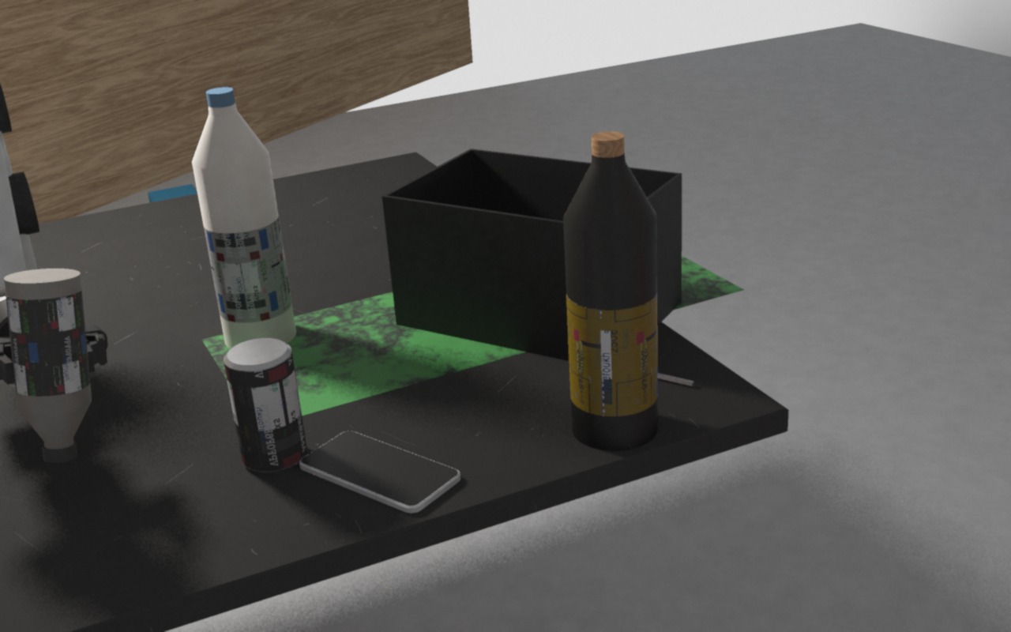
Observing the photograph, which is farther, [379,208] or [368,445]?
[379,208]

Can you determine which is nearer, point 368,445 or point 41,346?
point 41,346

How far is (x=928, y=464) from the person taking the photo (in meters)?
2.717

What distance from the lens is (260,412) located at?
1126 millimetres

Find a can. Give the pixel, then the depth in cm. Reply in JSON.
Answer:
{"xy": [265, 404], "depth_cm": 112.3}

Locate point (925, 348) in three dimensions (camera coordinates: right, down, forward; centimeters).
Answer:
(116.9, 9.1, 323.5)

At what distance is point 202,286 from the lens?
1608 mm

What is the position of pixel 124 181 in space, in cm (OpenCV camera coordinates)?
(-159.8, -56.5, 487.1)

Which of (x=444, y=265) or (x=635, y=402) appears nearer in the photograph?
(x=635, y=402)

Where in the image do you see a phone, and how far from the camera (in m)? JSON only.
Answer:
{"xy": [381, 471], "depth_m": 1.135}

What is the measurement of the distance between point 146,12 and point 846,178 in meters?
2.920

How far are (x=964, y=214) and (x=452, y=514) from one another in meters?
3.529

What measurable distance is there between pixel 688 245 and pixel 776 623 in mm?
1970

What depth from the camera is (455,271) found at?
1372 mm

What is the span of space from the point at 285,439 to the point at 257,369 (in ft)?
0.275

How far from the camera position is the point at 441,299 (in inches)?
55.15

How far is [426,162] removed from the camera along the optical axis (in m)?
2.062

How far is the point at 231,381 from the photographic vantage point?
3.685 feet

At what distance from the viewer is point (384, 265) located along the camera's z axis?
1636 millimetres
